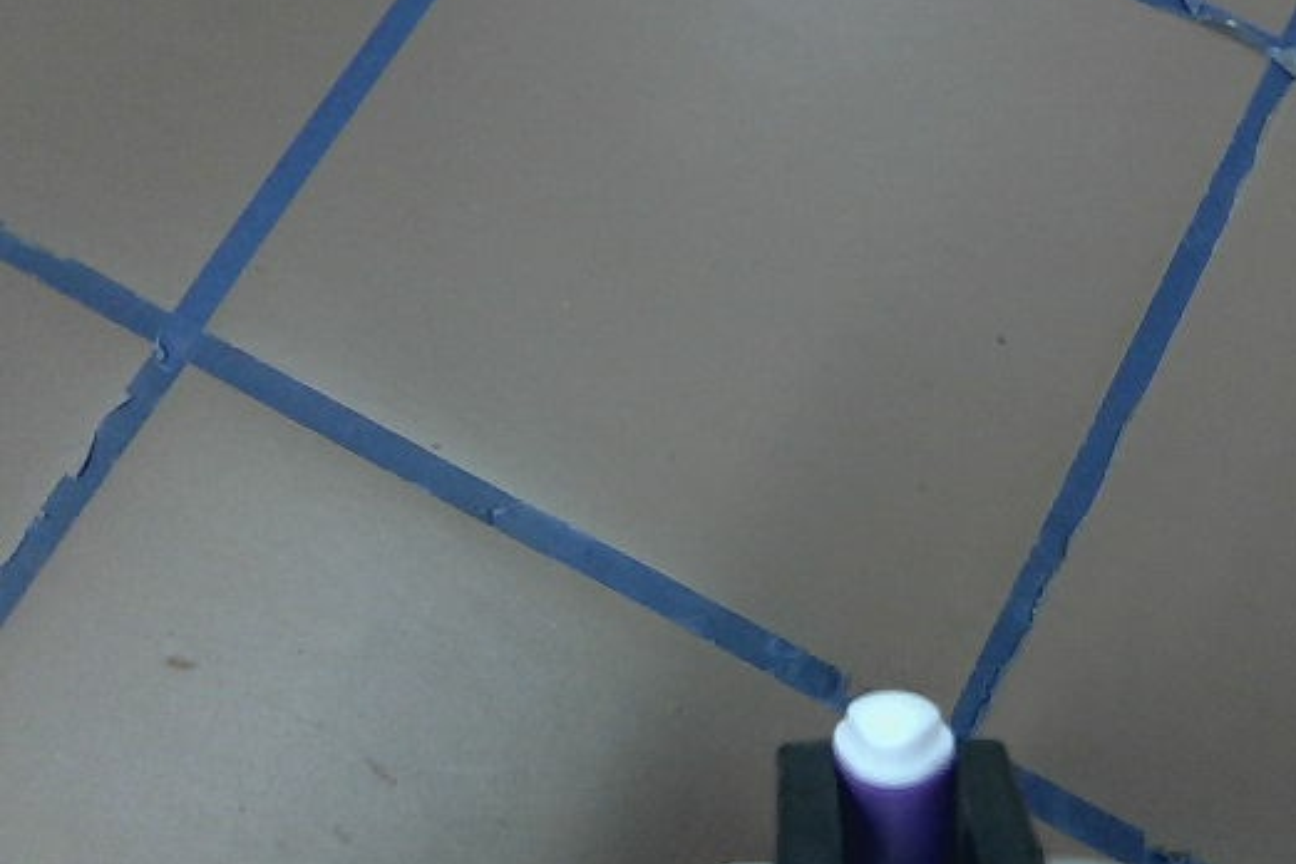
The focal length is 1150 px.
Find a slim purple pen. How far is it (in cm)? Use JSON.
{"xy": [890, 743], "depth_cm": 14.5}
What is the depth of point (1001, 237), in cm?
34.5
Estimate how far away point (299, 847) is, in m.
0.294
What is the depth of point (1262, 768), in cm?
31.2
